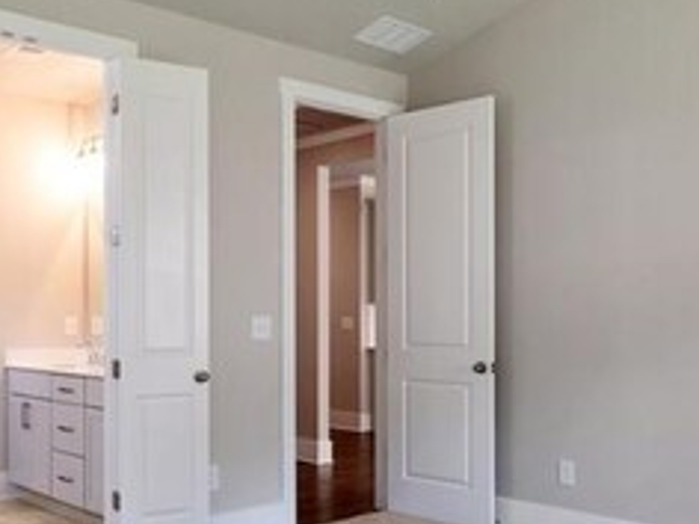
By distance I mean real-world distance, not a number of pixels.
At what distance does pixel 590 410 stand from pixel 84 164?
12.6ft

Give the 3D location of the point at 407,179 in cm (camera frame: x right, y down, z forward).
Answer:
(33, -48, 513)

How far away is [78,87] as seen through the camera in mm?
5790

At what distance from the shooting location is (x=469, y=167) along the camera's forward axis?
4852 mm

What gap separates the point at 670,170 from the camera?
13.8 ft

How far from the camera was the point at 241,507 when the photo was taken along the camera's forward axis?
4.39 m

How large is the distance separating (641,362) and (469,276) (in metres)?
1.04

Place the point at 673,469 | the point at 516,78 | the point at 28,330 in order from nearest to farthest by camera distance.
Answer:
the point at 673,469 < the point at 516,78 < the point at 28,330

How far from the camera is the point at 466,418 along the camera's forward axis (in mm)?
4748

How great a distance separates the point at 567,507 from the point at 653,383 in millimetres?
821

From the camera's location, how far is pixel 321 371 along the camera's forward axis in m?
6.83

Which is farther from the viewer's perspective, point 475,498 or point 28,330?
point 28,330

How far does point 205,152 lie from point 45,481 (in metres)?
2.37

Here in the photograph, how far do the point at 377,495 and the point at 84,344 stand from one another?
94.8 inches

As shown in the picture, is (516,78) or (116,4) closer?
(116,4)

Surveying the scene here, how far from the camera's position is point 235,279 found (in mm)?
4494

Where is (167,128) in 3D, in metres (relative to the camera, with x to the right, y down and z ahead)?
(-0.87, -0.62, 4.12)

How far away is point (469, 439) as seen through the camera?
15.5 feet

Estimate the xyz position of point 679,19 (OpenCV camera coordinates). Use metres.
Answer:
(1.57, -1.14, 4.23)

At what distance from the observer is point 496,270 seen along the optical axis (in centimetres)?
483

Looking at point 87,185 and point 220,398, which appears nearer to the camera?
point 220,398

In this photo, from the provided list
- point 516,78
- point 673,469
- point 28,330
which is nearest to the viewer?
point 673,469

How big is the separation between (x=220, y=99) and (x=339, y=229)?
14.3 feet
